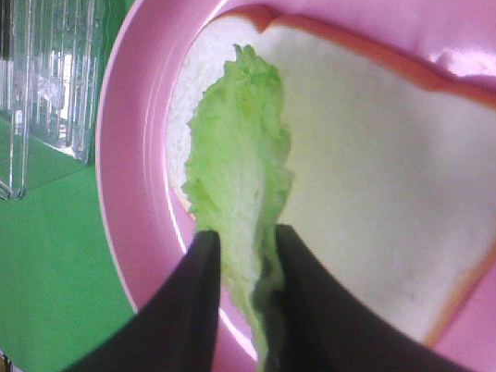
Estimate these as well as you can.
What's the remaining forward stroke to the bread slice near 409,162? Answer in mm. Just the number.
24
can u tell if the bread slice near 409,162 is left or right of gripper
right
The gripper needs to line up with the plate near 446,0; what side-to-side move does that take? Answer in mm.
right 67
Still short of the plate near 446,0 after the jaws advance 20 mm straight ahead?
Yes.
